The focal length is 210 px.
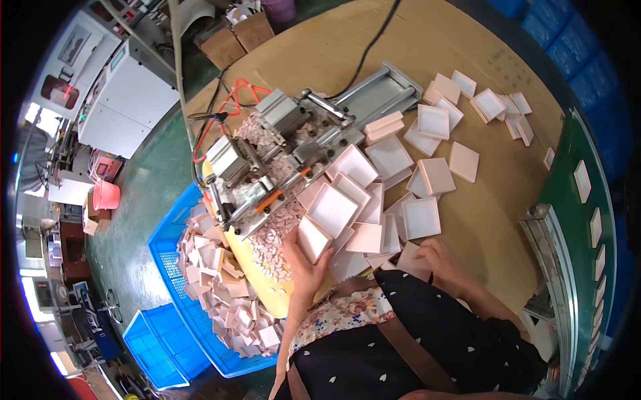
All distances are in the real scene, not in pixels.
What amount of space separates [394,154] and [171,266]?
1.117m

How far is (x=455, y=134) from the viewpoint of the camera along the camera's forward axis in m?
0.424

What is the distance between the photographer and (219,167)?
0.372 meters

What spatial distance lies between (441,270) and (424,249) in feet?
0.187

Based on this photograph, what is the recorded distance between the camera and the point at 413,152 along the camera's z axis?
0.444m

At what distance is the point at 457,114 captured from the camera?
40.6 cm

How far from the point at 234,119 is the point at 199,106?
20.8 cm

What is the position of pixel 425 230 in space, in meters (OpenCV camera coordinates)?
(0.206, 0.058, 0.395)

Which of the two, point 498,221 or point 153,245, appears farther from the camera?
point 153,245

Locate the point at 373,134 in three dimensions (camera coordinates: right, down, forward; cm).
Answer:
(9.0, -13.6, 37.9)

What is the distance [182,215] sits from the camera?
0.812 m

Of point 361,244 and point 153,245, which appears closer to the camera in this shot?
point 361,244

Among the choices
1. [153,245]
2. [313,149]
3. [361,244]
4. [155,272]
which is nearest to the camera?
[313,149]

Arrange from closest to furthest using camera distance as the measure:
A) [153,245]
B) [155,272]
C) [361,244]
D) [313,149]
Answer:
1. [313,149]
2. [361,244]
3. [153,245]
4. [155,272]

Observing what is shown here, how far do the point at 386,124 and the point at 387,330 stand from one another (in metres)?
0.356

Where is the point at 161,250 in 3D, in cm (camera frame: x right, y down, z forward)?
(-87.9, 24.8, 79.7)

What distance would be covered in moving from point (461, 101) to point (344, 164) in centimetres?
39.5

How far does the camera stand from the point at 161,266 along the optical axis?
753mm

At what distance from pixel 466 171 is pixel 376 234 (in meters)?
0.273

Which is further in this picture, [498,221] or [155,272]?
[155,272]

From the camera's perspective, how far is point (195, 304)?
2.585 feet

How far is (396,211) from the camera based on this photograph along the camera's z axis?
0.431 metres

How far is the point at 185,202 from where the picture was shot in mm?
778
